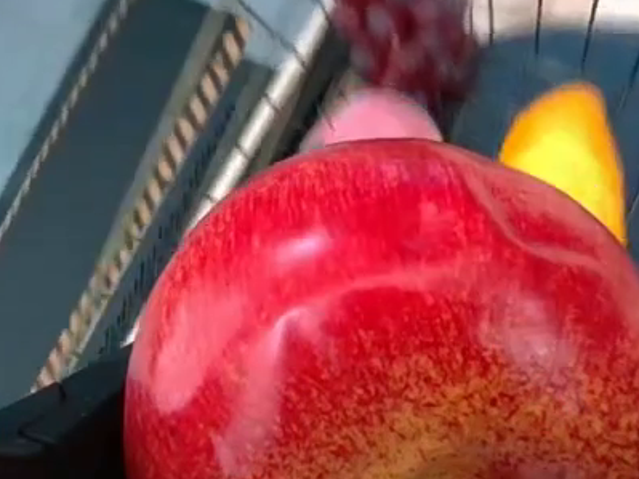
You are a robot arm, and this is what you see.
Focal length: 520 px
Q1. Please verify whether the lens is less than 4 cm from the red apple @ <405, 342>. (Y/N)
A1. N

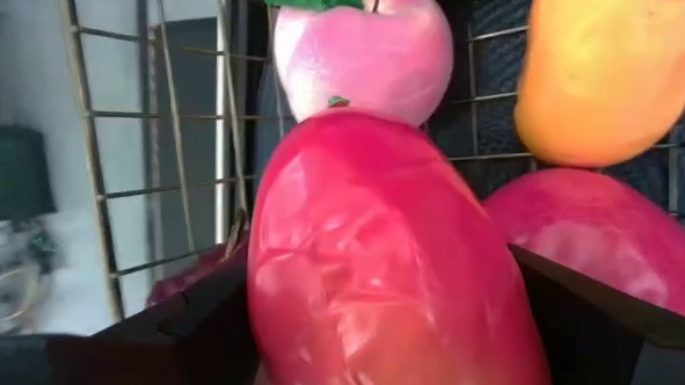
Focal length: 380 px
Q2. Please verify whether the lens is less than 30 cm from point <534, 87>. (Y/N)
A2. Y

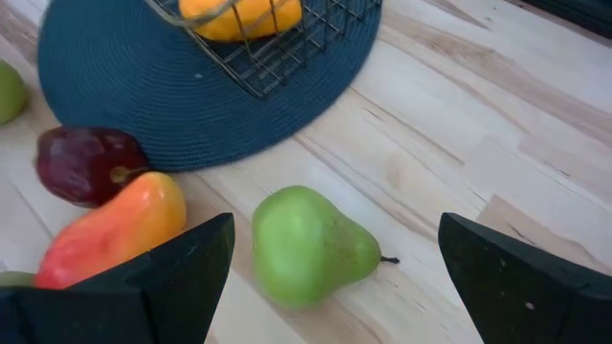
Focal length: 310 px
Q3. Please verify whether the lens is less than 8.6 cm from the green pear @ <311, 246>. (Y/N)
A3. N

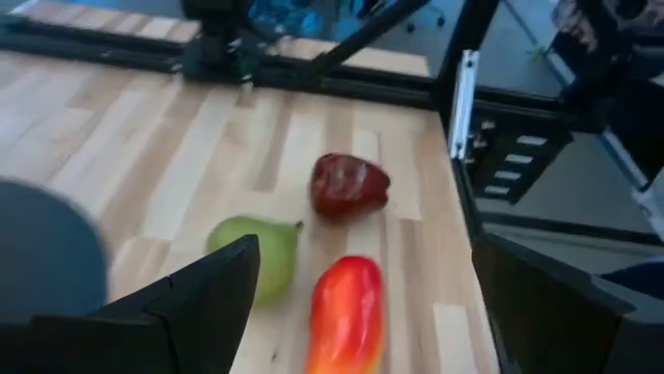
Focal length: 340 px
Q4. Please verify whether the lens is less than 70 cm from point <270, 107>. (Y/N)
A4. Y

